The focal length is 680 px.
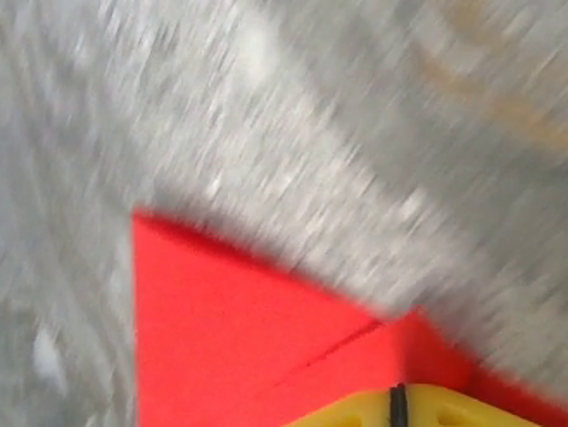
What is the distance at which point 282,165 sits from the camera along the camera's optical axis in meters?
0.112

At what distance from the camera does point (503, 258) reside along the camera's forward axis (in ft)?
0.268

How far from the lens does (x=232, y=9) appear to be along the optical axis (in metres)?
0.116

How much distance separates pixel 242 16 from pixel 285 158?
0.025 m

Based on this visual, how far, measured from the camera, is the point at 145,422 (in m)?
0.164

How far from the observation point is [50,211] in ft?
0.612

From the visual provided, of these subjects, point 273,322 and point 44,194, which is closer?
point 273,322

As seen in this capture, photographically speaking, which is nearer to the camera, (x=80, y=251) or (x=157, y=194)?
(x=157, y=194)

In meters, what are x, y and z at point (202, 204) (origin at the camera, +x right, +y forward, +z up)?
(-0.015, 0.132, 0.002)

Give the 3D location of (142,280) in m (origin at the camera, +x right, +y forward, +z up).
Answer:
(-0.030, 0.152, -0.014)

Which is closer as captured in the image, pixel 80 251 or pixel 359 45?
pixel 359 45

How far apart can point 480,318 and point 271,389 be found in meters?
0.052

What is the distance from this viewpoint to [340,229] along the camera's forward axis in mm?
104

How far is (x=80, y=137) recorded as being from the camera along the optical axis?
0.167 metres

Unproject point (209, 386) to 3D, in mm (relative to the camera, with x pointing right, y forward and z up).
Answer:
(-14, 142, -35)

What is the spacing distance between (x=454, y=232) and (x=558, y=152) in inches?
0.74

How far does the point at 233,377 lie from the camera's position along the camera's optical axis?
0.135 metres

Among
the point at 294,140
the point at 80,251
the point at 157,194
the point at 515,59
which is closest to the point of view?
the point at 515,59

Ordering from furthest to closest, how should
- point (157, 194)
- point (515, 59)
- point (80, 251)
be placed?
point (80, 251)
point (157, 194)
point (515, 59)

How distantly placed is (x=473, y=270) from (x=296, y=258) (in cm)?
3.5

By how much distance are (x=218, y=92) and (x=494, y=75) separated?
58 mm

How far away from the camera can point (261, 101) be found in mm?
113
